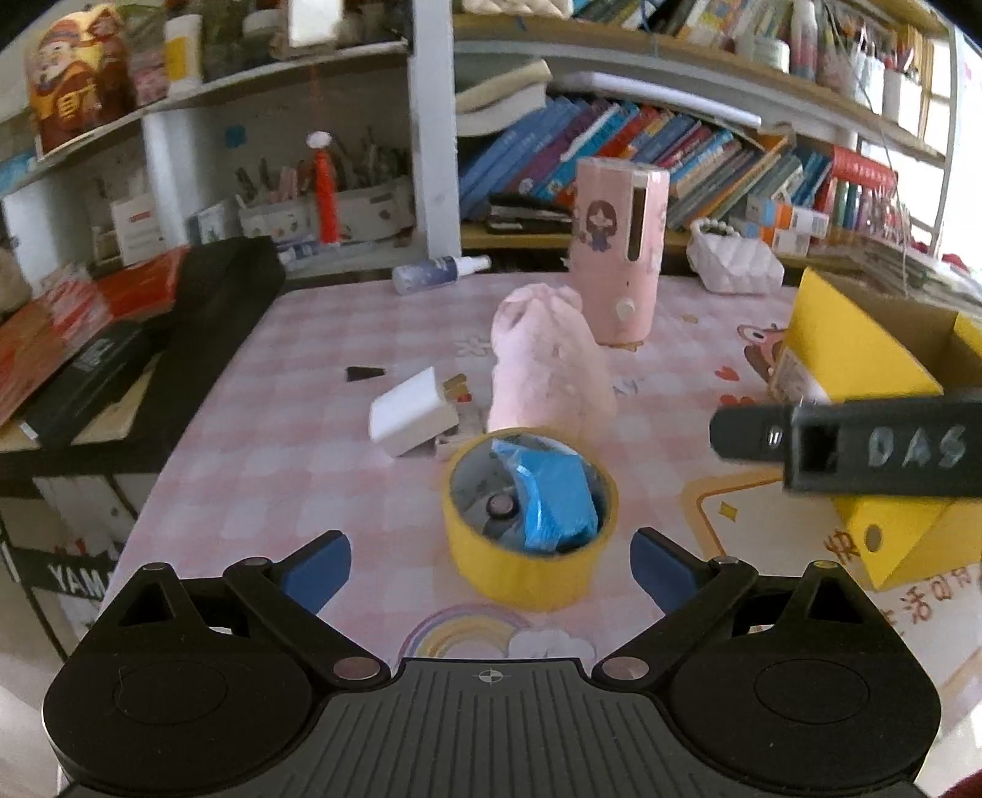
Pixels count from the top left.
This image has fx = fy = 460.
Prompt: Looking at a see-through print of this image from behind, is the white adapter to the left or right of the pink cylinder @ (620, 252)?
a) right
b) left
Response: a)

Prompt: Which way in the image would the pink cylinder @ (620, 252) need to slide to cover the white adapter, left or right?
a) left
b) right
Response: a)

Prompt: Pulling the yellow box @ (860, 344) to centre it in the picture: is the leading edge its right or left side?
a) right
b) left
Response: b)

